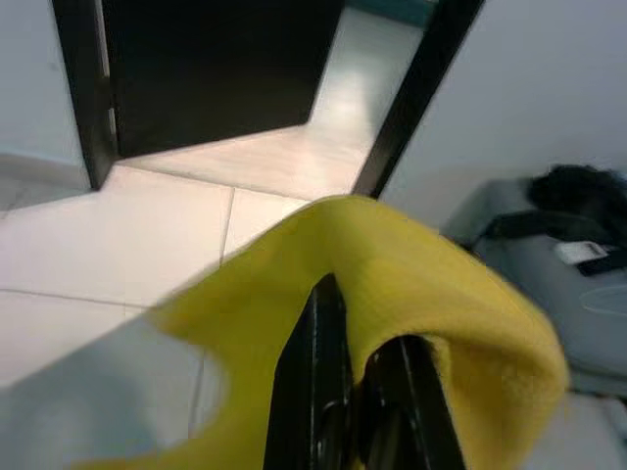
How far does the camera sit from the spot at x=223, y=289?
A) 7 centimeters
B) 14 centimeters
B) 14 centimeters
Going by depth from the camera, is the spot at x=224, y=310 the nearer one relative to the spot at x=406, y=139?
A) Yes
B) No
A) Yes
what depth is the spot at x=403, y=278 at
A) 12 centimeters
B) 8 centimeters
B) 8 centimeters
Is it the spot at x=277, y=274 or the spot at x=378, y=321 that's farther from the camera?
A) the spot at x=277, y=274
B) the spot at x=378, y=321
A) the spot at x=277, y=274
